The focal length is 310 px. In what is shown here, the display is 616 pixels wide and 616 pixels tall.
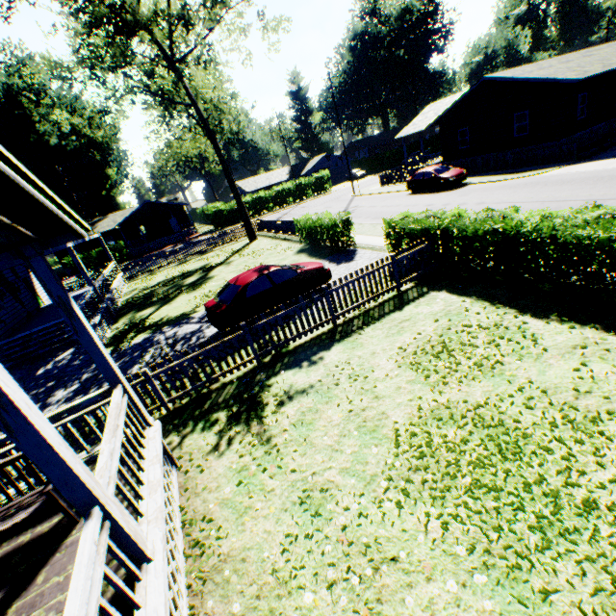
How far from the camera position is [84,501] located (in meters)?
2.89

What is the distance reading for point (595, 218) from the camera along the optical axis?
6.73 metres

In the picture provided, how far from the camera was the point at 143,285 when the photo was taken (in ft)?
76.7

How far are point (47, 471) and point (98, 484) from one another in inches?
20.5

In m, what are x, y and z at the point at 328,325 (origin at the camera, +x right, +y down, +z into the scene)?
(0.63, 0.54, 9.33)

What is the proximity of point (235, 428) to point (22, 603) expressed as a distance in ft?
11.6

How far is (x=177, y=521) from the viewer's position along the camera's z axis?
4812 millimetres

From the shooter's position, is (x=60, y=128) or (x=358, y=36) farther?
(x=358, y=36)

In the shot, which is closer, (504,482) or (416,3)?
(504,482)

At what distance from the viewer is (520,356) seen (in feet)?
19.7

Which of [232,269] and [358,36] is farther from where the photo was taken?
[358,36]

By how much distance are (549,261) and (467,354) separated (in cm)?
386

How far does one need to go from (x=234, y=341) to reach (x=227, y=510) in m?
4.01

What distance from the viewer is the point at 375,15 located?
62719 millimetres

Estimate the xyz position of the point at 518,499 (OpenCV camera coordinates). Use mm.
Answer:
(2637, 2395, 3861)

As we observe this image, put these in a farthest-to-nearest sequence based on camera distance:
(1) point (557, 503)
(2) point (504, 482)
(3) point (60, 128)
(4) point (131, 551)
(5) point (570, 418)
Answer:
(3) point (60, 128), (5) point (570, 418), (2) point (504, 482), (1) point (557, 503), (4) point (131, 551)

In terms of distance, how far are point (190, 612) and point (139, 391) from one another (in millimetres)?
4762

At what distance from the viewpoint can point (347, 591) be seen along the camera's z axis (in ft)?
11.6

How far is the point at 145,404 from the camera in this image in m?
7.47

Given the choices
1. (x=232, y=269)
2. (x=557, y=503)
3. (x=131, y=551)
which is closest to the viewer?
(x=131, y=551)

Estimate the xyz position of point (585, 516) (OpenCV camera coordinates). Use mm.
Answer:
(3140, 2356, 3482)

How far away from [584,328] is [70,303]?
920 centimetres

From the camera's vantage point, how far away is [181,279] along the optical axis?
21391 millimetres
